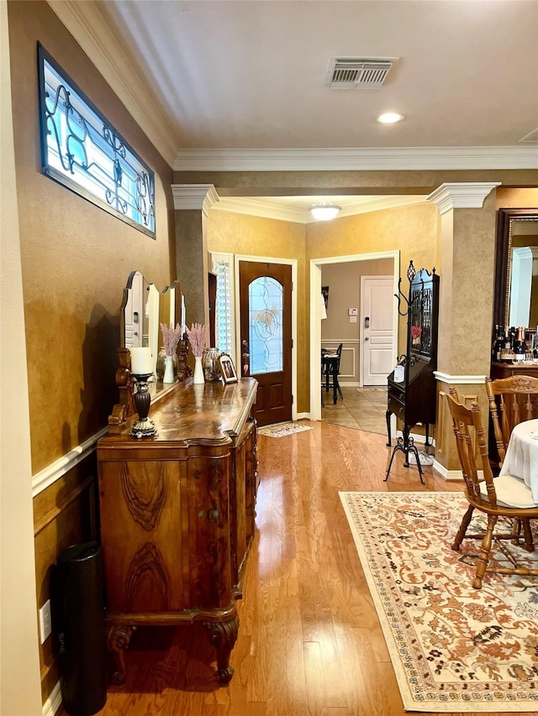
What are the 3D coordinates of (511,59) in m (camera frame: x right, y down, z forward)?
(1.29, -1.60, 2.34)

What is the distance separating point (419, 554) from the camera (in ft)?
8.59

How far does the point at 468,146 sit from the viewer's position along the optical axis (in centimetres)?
356

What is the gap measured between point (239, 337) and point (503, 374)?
9.30 ft

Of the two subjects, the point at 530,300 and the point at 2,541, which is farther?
the point at 530,300

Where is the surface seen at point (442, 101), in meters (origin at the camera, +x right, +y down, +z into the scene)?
(1.10, -1.63, 2.78)

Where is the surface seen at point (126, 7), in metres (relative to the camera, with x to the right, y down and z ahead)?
(-0.61, -1.51, 1.88)

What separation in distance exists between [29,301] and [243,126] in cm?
229

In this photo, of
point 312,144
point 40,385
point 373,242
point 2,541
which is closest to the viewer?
point 2,541

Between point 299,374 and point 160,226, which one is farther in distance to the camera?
point 299,374

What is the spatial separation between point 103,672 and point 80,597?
0.35 metres

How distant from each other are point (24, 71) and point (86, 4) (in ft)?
2.16

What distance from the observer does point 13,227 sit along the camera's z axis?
1.26m

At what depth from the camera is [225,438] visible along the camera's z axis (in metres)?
1.68

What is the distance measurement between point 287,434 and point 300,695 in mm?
3661

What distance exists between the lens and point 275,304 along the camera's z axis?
18.5ft

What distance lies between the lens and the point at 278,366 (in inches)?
226

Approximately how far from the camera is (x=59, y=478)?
5.32ft

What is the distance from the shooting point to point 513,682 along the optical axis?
171cm

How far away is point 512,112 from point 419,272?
1.72 metres

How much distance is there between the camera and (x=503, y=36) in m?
2.13

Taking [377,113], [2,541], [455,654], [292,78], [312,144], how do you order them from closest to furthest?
[2,541] → [455,654] → [292,78] → [377,113] → [312,144]
